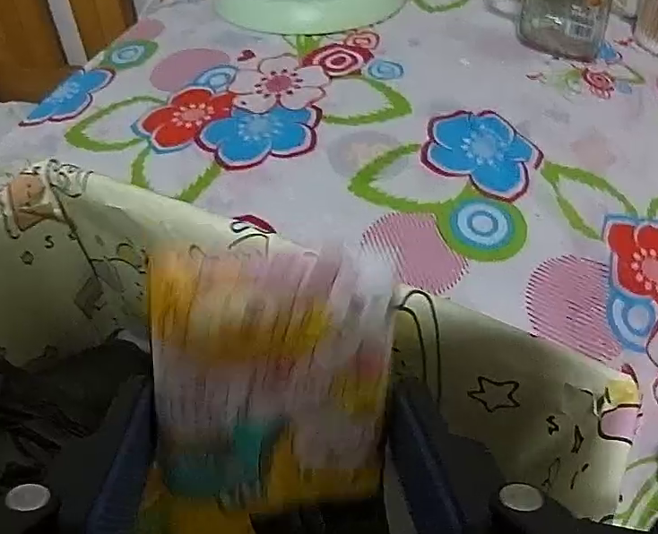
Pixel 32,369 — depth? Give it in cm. About 18.2 cm.
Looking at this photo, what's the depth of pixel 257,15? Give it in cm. About 42.5 cm.
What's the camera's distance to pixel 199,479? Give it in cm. About 10.6 cm.
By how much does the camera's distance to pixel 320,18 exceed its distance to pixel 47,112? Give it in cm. About 5.5 cm.
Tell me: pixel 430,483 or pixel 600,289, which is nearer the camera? Pixel 430,483.
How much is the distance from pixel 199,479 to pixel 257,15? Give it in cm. About 40.9 cm.
